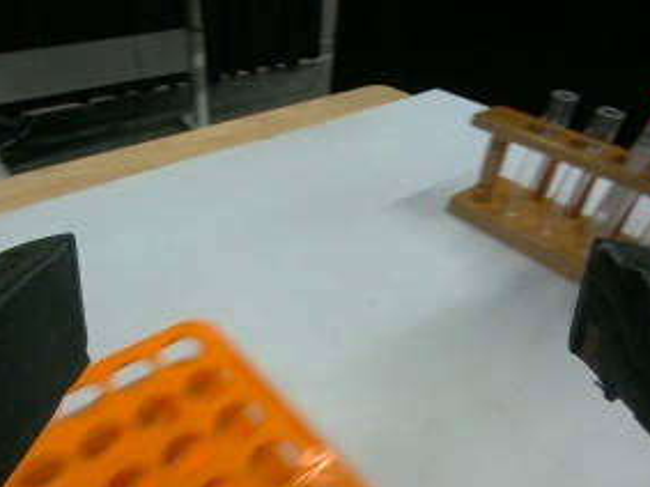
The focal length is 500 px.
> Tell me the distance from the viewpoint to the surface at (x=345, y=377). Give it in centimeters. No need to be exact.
Roughly 28 cm
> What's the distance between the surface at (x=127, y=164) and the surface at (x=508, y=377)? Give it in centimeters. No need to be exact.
Roughly 39 cm
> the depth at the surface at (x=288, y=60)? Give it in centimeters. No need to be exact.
Roughly 259 cm
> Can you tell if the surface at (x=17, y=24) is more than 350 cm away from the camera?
No
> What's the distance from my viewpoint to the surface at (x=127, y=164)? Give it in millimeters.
Roughly 485 mm
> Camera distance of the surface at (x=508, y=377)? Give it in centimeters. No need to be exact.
Roughly 29 cm
